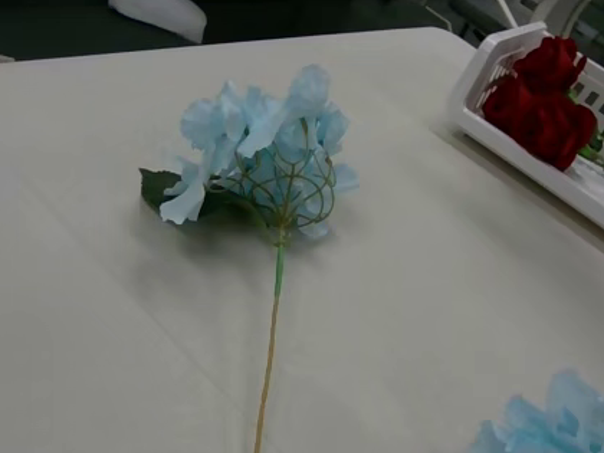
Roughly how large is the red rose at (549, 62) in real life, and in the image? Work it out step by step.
Physical size ≈ 6.9 cm
Opposite edges: (537, 48), (570, 88)
Size in pixels = sqrt((570 - 537)^2 + (88 - 48)^2) = 52 px
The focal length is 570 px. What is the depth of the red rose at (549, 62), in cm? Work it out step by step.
Depth = focal length * physical size / size in pixels = 570 * 6.9 / 52 = 75.6 cm
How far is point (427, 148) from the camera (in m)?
0.661
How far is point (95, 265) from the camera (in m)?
0.355
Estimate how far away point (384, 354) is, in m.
0.397
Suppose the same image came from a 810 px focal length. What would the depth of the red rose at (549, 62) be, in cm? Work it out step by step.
Depth = focal length * physical size / size in pixels = 810 * 6.9 / 52 = 107.5 cm
